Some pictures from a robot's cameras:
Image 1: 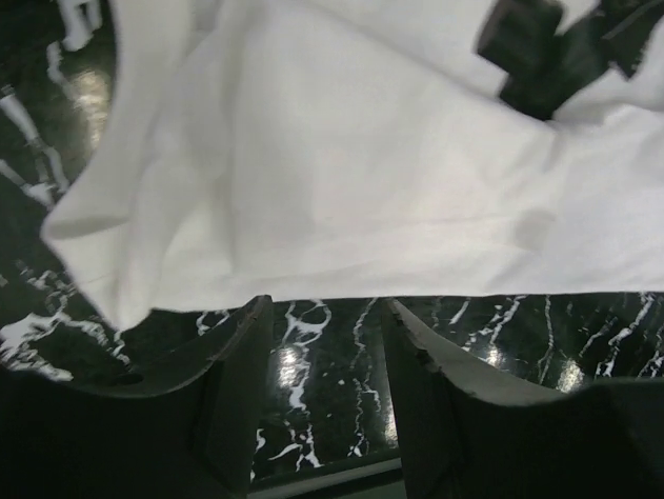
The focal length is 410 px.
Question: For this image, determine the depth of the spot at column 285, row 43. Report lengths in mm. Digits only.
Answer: 166

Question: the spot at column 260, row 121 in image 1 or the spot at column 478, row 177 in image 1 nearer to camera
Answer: spot at column 260, row 121 in image 1

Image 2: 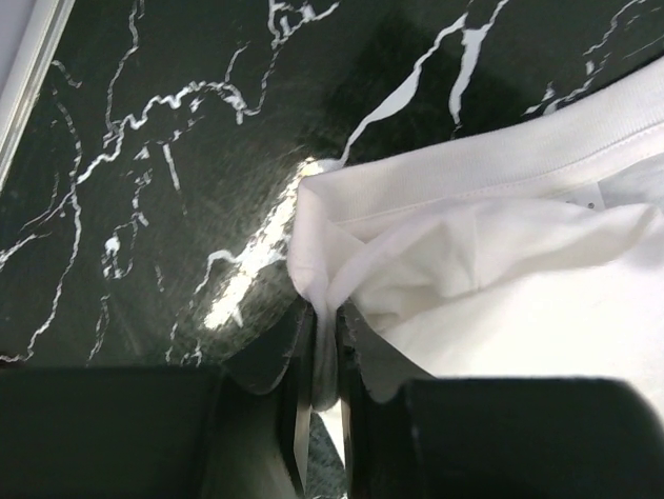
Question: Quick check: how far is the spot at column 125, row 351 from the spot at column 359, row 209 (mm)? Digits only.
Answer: 128

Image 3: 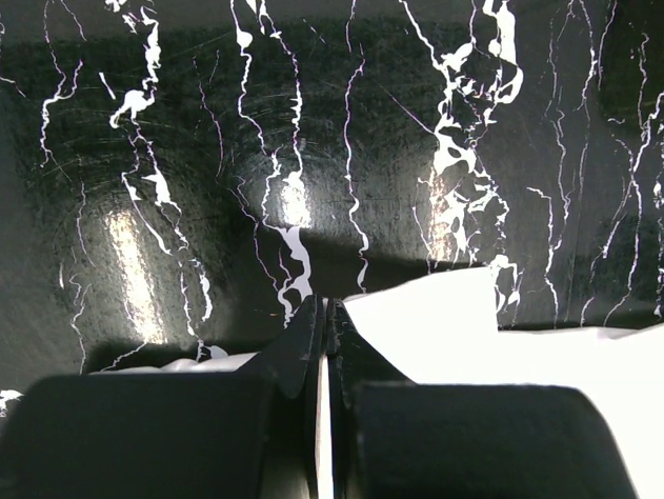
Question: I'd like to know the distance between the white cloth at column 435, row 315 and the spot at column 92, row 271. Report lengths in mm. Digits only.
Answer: 192

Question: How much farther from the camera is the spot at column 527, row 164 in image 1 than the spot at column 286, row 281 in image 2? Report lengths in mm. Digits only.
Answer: 54

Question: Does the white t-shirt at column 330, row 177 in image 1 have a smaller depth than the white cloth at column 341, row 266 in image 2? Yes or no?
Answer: No

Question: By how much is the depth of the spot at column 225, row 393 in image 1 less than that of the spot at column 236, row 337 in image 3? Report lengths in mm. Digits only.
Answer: 142

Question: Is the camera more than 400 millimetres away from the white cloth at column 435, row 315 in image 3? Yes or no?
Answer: No

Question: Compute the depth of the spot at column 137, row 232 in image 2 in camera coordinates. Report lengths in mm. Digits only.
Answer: 170

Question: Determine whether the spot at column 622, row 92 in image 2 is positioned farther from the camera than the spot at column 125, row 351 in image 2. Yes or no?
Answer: No

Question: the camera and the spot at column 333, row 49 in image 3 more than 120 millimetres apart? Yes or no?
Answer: Yes

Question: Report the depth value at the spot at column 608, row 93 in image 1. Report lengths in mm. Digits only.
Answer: 233

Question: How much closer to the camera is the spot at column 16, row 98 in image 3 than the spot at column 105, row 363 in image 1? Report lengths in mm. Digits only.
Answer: 47

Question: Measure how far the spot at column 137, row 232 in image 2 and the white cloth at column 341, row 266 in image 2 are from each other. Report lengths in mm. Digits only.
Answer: 90

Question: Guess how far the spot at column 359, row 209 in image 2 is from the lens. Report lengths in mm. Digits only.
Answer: 140

